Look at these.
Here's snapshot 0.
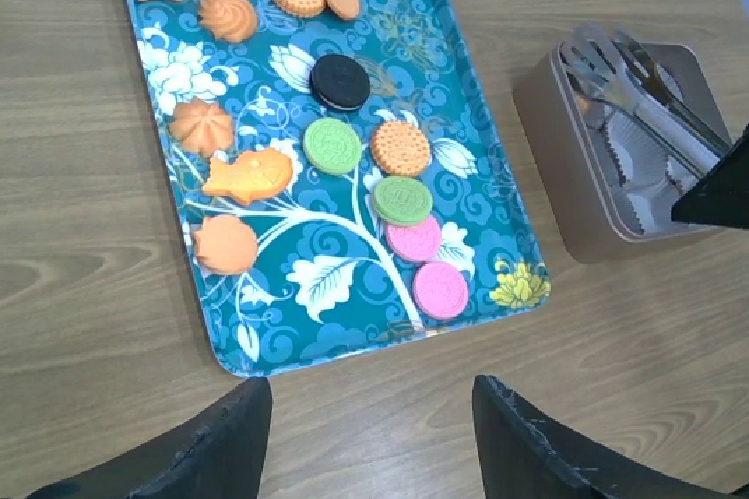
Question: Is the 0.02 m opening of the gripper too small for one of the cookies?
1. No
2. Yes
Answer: 2

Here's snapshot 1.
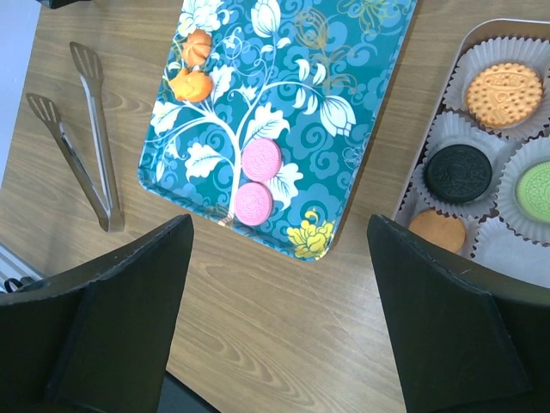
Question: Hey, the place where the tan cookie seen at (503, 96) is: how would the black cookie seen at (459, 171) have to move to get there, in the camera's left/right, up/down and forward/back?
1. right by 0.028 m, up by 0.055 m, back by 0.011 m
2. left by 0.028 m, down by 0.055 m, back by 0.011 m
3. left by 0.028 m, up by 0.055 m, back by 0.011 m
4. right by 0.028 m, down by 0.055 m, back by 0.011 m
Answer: 1

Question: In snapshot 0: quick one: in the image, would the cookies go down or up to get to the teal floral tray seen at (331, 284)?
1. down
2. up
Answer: 1

